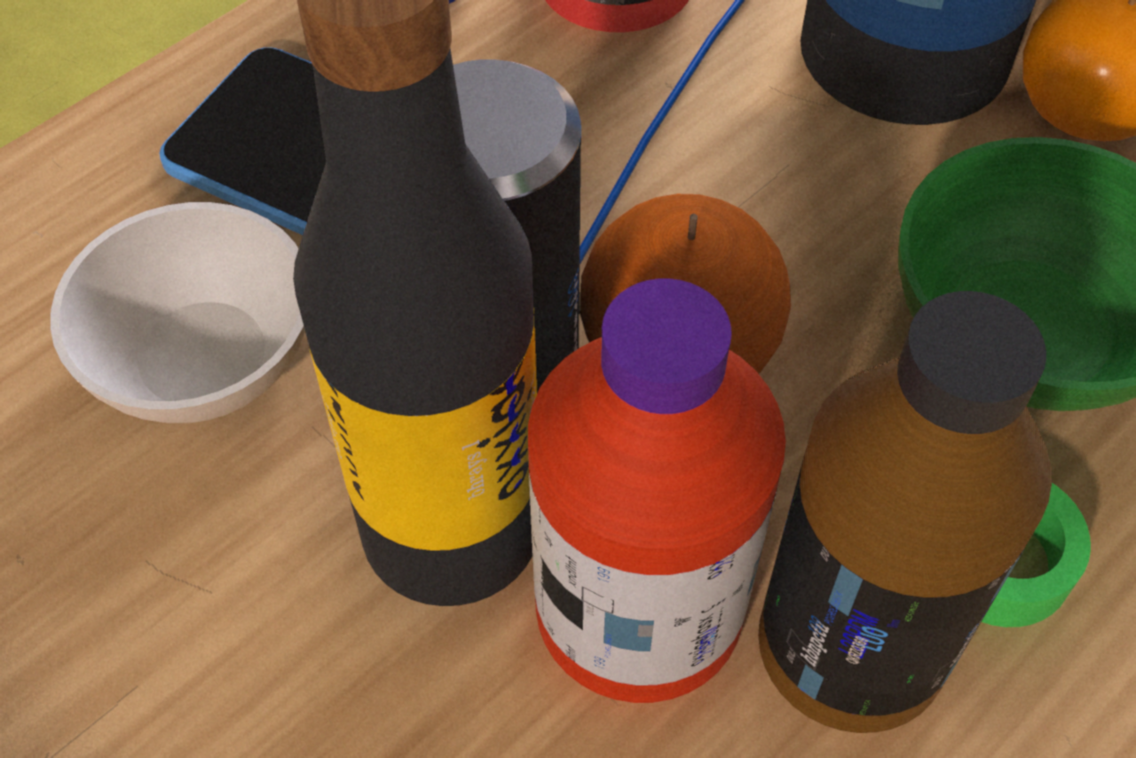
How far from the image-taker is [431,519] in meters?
0.406

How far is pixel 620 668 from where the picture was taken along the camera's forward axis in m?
0.416

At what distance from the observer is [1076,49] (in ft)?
1.730

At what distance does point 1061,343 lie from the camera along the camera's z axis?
50.7 centimetres

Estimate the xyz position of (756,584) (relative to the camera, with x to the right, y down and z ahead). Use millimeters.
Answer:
(61, 67, 459)

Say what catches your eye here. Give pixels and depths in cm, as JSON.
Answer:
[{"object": "bowl", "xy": [180, 312], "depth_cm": 51.5}]

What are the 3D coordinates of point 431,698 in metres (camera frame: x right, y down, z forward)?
(-0.042, 0.099, 0.438)

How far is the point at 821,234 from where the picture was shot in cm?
54.0

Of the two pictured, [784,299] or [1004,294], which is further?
[1004,294]

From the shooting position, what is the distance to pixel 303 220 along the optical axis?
533 mm

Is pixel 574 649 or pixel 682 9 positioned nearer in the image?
pixel 574 649

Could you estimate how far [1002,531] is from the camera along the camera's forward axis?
33.6 centimetres

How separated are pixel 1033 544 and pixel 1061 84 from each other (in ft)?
0.596

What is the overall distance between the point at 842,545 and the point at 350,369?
12.9 cm

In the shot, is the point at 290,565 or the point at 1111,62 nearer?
the point at 290,565

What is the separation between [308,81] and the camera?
1.882 feet

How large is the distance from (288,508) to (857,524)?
0.694 ft

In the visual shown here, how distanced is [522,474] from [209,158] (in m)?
0.218
